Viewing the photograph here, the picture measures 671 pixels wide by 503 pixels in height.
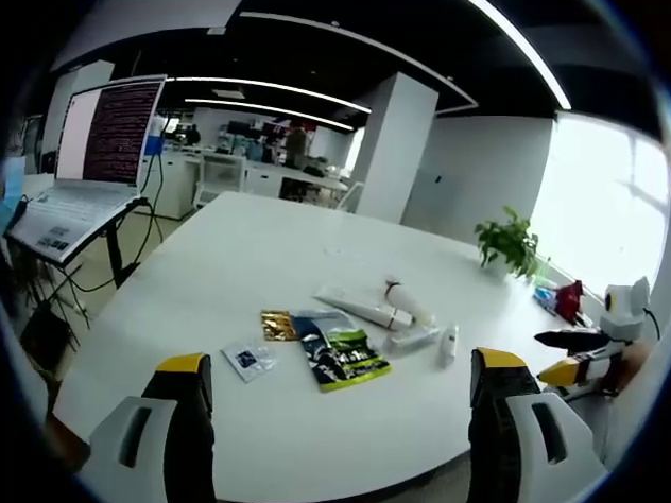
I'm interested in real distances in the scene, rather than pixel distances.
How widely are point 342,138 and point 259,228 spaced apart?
5.593 metres

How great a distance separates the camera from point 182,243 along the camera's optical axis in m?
0.467

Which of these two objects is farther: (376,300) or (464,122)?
(464,122)

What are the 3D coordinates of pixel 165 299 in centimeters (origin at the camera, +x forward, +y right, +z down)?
(29.1, -28.6, 8.1)

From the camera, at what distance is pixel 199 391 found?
6.3cm

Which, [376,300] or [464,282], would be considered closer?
[376,300]

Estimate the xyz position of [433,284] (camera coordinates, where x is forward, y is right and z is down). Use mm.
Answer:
(639, 301, 103)

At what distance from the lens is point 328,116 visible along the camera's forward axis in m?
5.112

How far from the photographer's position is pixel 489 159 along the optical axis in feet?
7.669

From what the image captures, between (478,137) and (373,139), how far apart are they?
1.619 meters

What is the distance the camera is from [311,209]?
1108 millimetres

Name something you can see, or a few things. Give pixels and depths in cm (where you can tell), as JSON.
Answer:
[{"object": "small gold foil packet", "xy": [278, 325], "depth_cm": 33.4}, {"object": "sachet", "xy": [339, 351], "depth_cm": 31.2}, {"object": "clear pouch", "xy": [250, 360]}]

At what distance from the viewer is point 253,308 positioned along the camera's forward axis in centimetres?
35.5

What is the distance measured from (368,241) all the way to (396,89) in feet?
8.808

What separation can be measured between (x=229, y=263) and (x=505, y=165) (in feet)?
10.237

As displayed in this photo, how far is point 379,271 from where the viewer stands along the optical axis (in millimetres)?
632

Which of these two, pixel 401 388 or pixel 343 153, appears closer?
pixel 401 388

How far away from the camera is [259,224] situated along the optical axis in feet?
2.401
